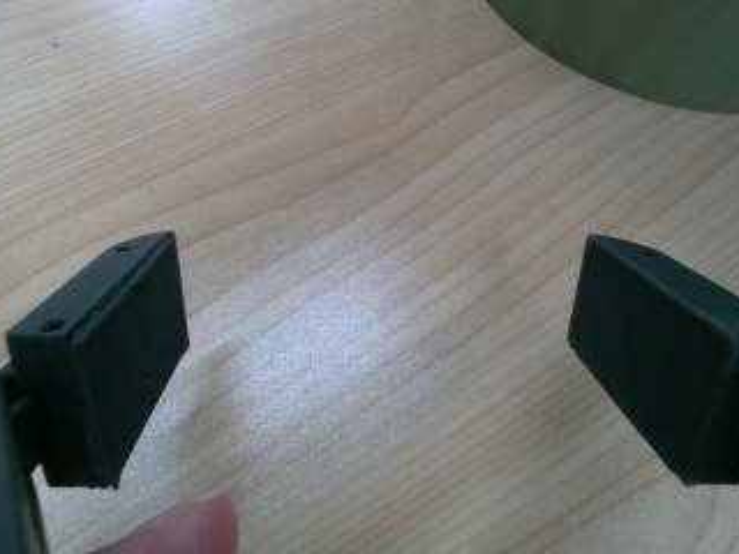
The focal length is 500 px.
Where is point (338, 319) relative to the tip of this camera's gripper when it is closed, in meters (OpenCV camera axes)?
(-0.009, 0.015, 0.019)

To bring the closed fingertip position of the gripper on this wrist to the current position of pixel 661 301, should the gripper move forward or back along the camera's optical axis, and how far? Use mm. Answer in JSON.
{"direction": "back", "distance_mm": 27}

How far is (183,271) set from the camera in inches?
5.07

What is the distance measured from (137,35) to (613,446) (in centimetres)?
18.8

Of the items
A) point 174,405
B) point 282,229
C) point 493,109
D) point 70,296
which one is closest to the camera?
point 70,296

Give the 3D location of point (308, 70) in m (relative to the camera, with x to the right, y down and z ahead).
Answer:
(-0.020, -0.068, 0.164)

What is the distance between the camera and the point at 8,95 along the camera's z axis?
0.150 m

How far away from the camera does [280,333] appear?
0.124m

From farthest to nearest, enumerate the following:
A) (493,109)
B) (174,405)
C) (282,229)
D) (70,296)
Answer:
(493,109)
(282,229)
(174,405)
(70,296)

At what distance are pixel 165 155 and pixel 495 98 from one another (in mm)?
106

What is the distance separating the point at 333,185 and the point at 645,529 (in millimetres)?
113

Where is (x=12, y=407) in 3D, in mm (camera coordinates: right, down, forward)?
(-46, 17, 63)

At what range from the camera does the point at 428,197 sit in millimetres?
146

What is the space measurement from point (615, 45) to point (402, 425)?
0.445 ft

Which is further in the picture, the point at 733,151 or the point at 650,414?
the point at 733,151

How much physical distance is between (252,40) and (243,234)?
7.7cm

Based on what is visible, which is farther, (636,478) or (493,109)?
(493,109)

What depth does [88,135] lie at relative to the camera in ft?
0.478

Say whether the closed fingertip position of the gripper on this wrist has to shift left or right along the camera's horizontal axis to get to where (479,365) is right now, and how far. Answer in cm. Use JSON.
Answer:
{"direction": "right", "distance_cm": 2.6}

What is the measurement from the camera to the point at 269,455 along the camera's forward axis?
0.364 ft

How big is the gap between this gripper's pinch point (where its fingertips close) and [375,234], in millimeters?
32

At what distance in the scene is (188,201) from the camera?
13.8 cm

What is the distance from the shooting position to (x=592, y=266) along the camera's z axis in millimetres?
100

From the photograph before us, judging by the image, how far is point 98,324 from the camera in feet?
0.222

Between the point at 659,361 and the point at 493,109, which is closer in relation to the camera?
the point at 659,361

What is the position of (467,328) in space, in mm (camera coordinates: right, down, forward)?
(25, 13, 129)
